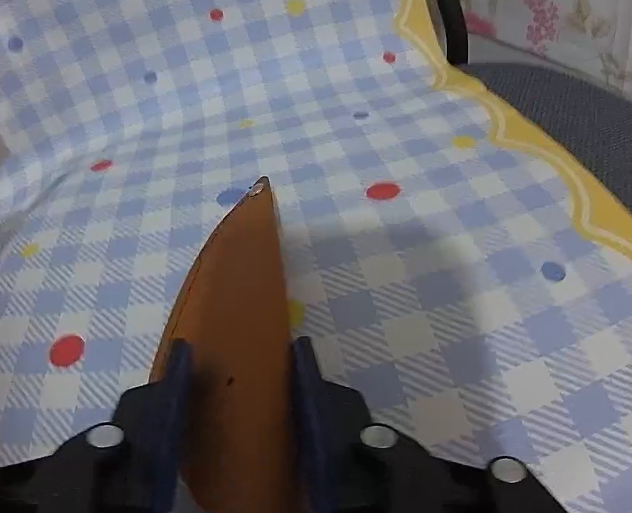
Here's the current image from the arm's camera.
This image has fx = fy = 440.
Work out how far the spot at [440, 257] is from the camera's viewpoint. Round it. Spell it out.
sixteen centimetres
How far does the brown pointed scrap @ [242, 351] lie from the point of view of this shot? Round it. Spell it out.
eleven centimetres
Estimate the distance from the camera to the spot at [199, 403]. Round it. Spell it out.
ten centimetres
How long would a straight line from the brown pointed scrap @ [242, 351] to the spot at [369, 226] be? Round it. Spell it out.
nine centimetres
Range to the spot at [406, 354]? Round it. Spell it out.
fourteen centimetres
So how far away from us is the spot at [467, 307] in this picture? Round it. Spell it out.
fifteen centimetres
